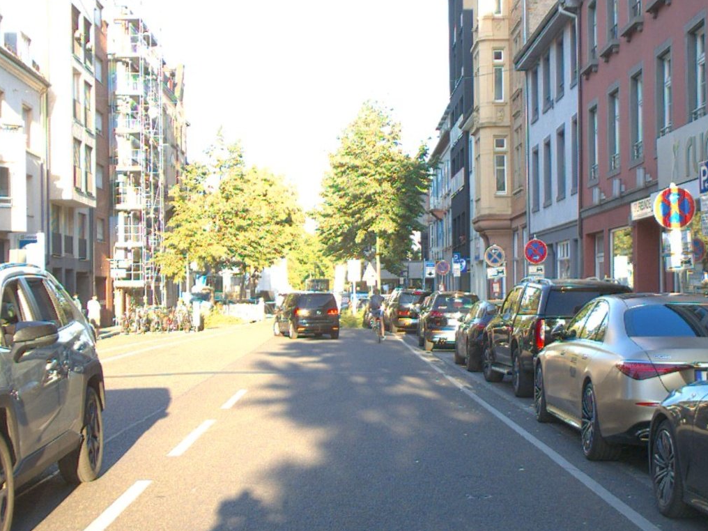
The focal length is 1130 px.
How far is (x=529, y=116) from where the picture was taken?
4169 cm

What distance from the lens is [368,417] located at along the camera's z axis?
13.7 m

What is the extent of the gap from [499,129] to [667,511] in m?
39.5

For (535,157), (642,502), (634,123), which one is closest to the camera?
(642,502)

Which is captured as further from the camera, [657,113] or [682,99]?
[657,113]

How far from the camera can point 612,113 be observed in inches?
1151

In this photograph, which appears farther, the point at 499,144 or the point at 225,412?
the point at 499,144

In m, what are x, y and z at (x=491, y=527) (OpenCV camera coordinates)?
(0.89, 1.61, 7.25)

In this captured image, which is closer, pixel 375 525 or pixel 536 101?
pixel 375 525

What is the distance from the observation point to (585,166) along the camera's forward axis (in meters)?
32.3

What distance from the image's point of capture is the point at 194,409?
14.6m

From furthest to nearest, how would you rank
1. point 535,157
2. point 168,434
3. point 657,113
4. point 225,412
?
point 535,157, point 657,113, point 225,412, point 168,434

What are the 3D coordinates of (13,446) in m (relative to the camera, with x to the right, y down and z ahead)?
(-1.99, 1.01, 6.58)

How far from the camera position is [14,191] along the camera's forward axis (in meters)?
43.1

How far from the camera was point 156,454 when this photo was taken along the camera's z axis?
10.4 meters

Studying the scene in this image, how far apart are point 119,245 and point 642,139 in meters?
40.8

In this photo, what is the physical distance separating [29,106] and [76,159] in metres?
4.81

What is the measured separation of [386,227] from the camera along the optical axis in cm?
5560

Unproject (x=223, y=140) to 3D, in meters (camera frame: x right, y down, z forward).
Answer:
(-7.75, -7.09, 67.08)

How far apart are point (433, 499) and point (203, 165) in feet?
196

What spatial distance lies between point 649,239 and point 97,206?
3504 cm

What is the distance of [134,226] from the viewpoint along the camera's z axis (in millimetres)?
63159

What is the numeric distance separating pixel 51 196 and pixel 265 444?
4144 centimetres
